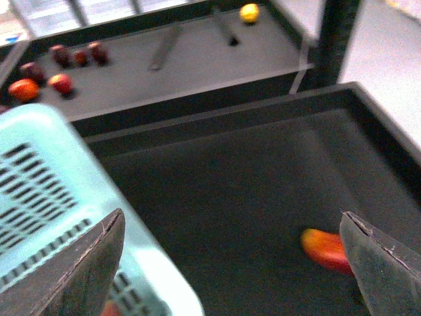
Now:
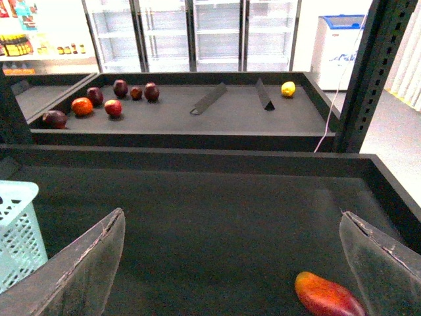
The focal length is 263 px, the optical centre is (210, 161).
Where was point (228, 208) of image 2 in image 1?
[220, 176]
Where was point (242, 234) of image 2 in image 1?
[241, 200]
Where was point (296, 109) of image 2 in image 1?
[262, 38]
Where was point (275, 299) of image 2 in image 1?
[287, 261]
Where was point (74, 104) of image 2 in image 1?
[13, 90]
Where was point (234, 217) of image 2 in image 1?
[229, 184]
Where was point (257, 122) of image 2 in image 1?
[225, 64]
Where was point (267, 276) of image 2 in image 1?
[275, 239]
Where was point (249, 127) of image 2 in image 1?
[218, 73]
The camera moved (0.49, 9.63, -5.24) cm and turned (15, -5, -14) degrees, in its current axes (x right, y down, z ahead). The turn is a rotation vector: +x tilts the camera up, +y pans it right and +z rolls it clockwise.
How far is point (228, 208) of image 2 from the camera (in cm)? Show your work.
In image 1: (220, 176)
Lens distortion: small
Without the rotation = (220, 176) rotated by (-15, 5, 14) degrees = (231, 253)
Shift in y = 253 - 208 = 45 px
Pixels from centre = 253 - 161 = 92 px
Depth = (focal length * move down - pixels from centre * move ahead) / shift = (263 * 9.63 - 92 * (-5.24)) / 45 = (2532.69 - (-482.08)) / 45 = 3014.77 / 45 = 67.0 cm
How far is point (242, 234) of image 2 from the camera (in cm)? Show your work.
In image 1: (241, 200)
Lens distortion: small
Without the rotation = (241, 200) rotated by (-15, 5, 14) degrees = (248, 286)
Shift in y = 286 - 234 = 52 px
Pixels from centre = 286 - 161 = 125 px
Depth = (focal length * move down - pixels from centre * move ahead) / shift = (263 * 9.63 - 125 * (-5.24)) / 52 = (2532.69 - (-655)) / 52 = 3187.69 / 52 = 61.3 cm
